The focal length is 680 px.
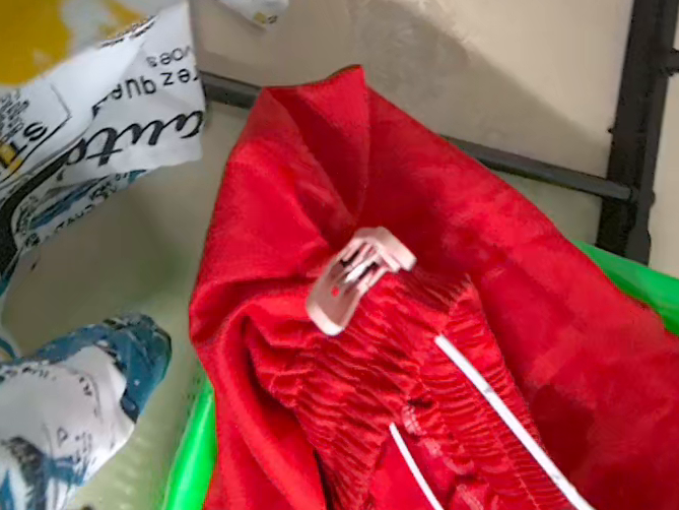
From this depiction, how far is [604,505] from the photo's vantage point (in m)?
0.332

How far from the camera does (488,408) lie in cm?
25.5

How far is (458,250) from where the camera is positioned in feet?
0.974

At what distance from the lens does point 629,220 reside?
1.585ft

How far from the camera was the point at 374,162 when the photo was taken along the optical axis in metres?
0.276

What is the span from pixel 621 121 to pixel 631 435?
234mm

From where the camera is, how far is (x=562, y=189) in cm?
47.7

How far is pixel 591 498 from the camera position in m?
0.330

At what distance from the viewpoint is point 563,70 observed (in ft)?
1.494

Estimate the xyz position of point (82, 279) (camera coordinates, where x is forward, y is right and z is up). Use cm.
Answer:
(31.6, -11.7, -0.8)

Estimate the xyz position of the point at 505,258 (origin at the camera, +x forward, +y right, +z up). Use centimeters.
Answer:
(30.5, 7.2, 0.1)

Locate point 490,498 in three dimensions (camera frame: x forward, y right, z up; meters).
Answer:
(0.281, 0.056, -0.082)

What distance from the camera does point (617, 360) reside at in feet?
1.099
